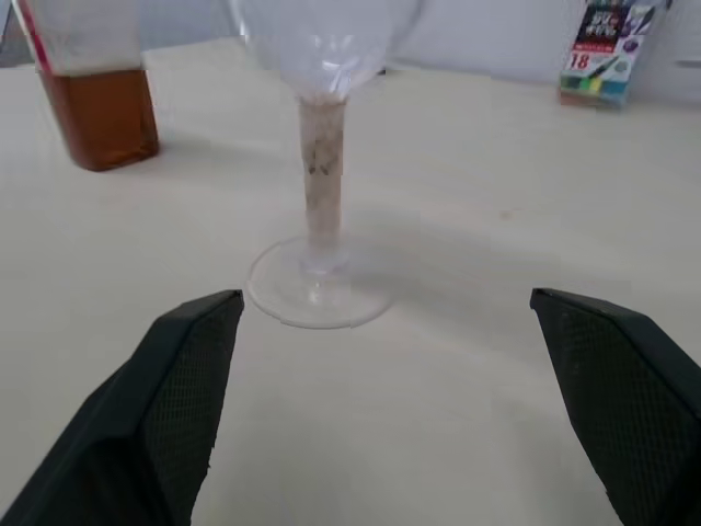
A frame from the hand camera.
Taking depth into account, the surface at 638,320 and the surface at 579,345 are 1.2 cm apart.
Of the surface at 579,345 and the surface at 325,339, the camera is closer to the surface at 579,345.
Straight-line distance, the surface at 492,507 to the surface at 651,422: 4.9 cm.
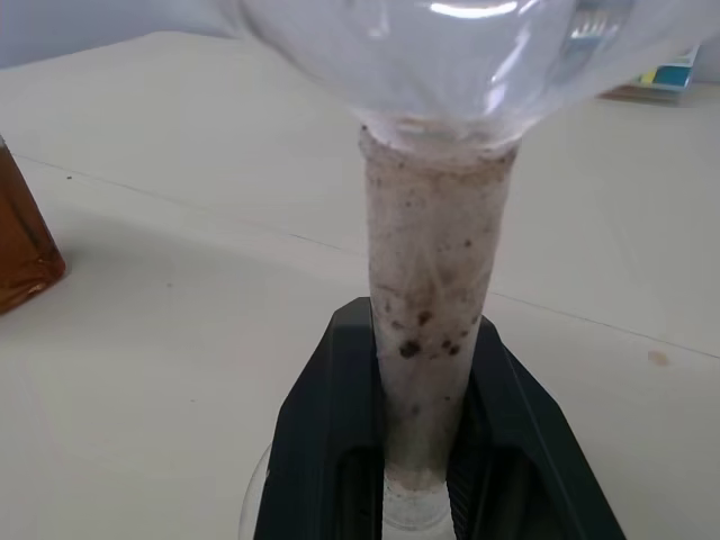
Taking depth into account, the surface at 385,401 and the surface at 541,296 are 13.5 cm apart.
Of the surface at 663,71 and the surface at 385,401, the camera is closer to the surface at 385,401.
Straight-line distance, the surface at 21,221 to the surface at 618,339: 23.1 cm.
